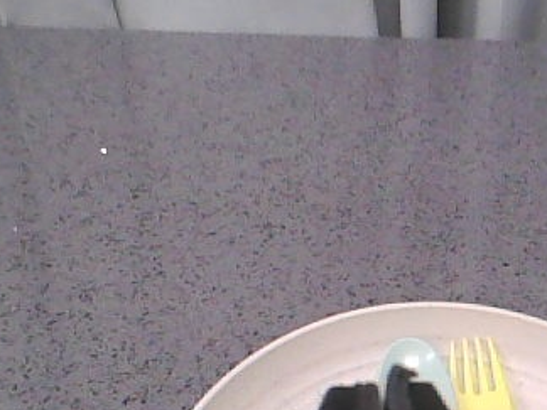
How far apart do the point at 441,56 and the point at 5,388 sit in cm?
37.5

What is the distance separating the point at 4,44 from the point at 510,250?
0.409 meters

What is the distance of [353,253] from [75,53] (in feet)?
0.996

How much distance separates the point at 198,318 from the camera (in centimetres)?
38.2

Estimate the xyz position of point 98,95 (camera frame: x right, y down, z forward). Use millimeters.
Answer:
(-112, -71, 565)

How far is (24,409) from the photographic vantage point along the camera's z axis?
0.345 m

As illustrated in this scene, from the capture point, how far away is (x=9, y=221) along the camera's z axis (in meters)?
0.453

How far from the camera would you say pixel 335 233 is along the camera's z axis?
42.7cm

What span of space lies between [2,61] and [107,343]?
30.8cm

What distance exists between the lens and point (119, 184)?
1.560 ft

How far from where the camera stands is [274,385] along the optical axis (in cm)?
32.3

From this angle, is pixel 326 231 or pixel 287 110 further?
pixel 287 110

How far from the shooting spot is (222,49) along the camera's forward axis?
0.615m

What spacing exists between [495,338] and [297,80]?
11.24 inches

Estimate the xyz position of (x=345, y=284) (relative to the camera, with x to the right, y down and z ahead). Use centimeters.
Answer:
(3.4, 3.8, 39.3)

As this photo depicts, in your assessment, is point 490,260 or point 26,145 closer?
point 490,260

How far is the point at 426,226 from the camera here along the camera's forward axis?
426mm

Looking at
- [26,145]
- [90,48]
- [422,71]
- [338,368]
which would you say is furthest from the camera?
[90,48]

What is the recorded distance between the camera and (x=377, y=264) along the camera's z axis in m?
0.404

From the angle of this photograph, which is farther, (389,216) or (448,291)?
(389,216)

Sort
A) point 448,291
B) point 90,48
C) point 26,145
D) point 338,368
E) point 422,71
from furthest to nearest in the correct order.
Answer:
point 90,48 → point 422,71 → point 26,145 → point 448,291 → point 338,368

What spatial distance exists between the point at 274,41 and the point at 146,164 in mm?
178

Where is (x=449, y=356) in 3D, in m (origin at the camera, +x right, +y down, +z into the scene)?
(0.072, 0.063, 0.333)
